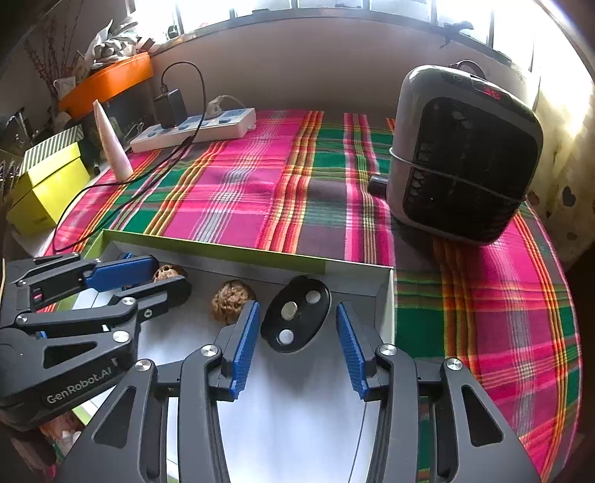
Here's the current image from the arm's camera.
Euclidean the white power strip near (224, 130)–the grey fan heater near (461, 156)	30.7 cm
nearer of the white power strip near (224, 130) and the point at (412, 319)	The point at (412, 319)
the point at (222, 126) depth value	29.2 cm
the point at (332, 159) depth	24.9 cm
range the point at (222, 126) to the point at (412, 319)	33.5 cm
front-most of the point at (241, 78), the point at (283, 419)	The point at (283, 419)
